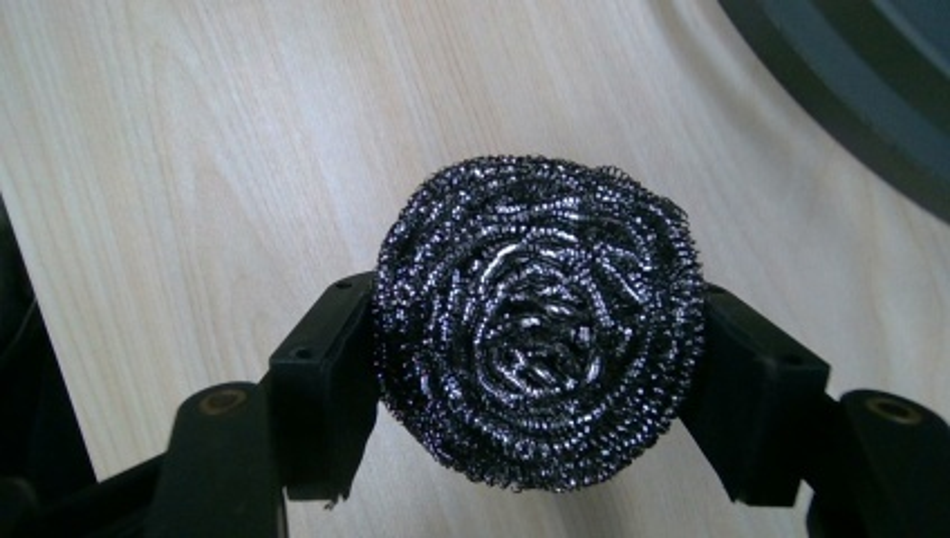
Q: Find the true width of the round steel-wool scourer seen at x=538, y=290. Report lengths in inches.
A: 1.8in
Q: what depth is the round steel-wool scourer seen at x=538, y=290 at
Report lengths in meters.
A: 0.063m
